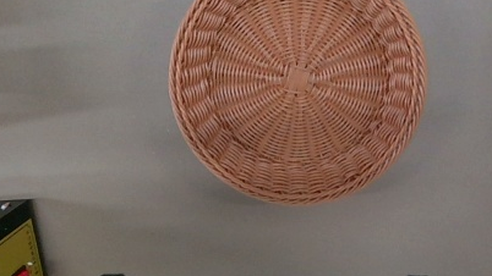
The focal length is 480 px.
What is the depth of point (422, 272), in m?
0.66
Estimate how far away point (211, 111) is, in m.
0.58
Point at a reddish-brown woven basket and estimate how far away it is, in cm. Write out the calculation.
Position in the image: (298, 81)
Endpoints: (169, 76), (425, 76)
Size in pixels = 425 − 169 = 256 px
Actual size ≈ 28.9 cm
Distance from the camera = focal length × actual size / size in pixels = 480 × 28.9 / 256 = 54.2 cm
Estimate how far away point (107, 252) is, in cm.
64.1
